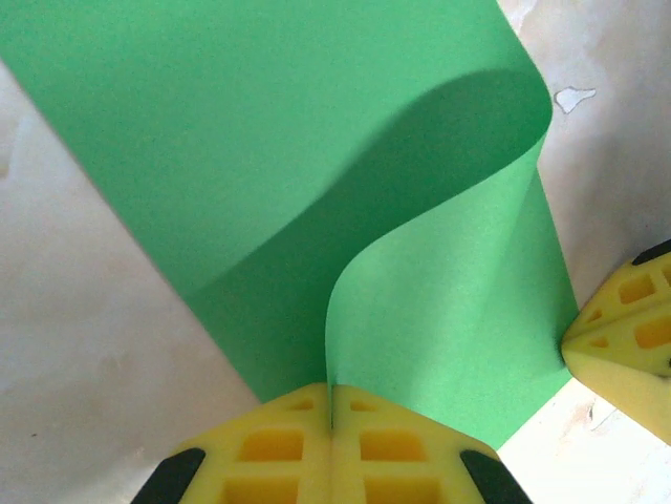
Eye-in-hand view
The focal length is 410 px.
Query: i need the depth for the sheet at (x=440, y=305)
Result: 0.107 metres
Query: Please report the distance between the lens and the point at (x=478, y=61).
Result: 0.102 metres
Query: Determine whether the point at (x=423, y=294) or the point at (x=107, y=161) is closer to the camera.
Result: the point at (x=107, y=161)
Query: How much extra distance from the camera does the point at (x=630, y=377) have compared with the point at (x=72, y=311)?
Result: 0.033 metres
